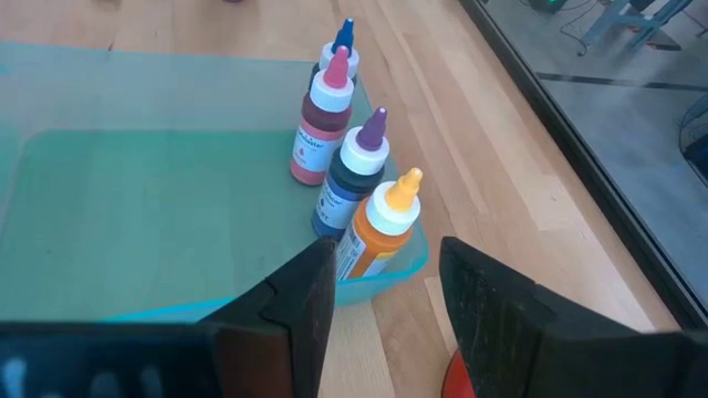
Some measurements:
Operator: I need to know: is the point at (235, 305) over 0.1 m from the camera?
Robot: no
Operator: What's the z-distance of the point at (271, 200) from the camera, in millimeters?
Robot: 286
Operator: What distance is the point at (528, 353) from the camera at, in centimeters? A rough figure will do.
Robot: 6
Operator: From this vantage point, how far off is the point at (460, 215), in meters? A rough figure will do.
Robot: 0.33
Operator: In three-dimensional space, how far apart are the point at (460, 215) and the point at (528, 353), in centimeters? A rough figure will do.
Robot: 28
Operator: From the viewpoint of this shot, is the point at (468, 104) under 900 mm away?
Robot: yes
